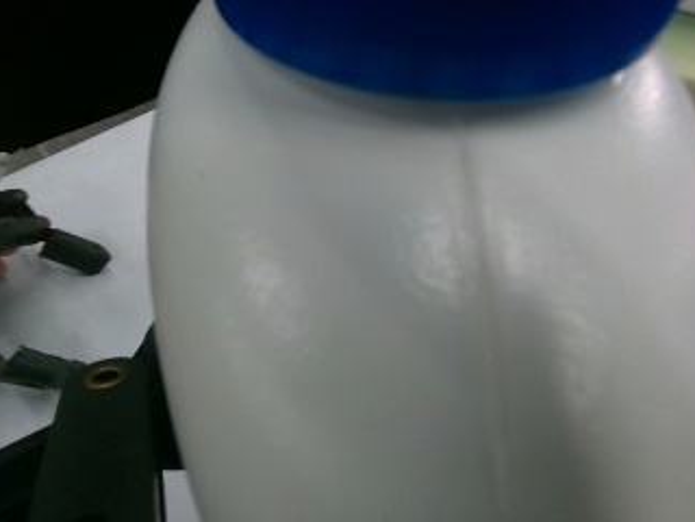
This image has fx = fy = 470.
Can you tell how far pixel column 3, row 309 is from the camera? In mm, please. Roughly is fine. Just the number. 302
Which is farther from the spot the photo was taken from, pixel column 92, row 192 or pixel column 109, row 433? pixel column 92, row 192
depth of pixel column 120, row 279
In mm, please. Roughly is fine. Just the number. 321
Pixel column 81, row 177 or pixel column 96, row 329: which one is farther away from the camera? pixel column 81, row 177
